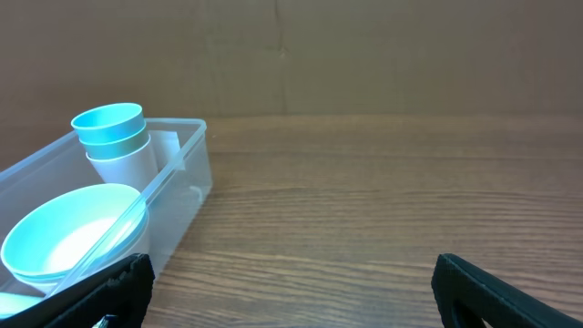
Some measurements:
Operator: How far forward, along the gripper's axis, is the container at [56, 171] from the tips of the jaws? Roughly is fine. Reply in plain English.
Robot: The axial distance from the jaws to the container at [56, 171] is 10 in.
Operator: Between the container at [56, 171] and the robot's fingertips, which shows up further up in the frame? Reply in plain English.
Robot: The container at [56, 171] is further up in the frame.
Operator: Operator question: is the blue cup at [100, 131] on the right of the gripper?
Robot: no
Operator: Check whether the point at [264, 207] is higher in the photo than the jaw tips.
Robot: Yes.
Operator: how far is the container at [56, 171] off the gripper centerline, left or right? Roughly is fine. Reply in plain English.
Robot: With respect to the gripper tips, the lateral displacement of the container at [56, 171] is 11 in left.
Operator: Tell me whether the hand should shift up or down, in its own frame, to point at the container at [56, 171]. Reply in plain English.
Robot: For pointing at the container at [56, 171], the required vertical shift in gripper coordinates is down.
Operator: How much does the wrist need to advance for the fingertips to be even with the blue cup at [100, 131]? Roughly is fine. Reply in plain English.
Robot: Measured along the approach axis, the fingertips are short of the blue cup at [100, 131] by 10 in.
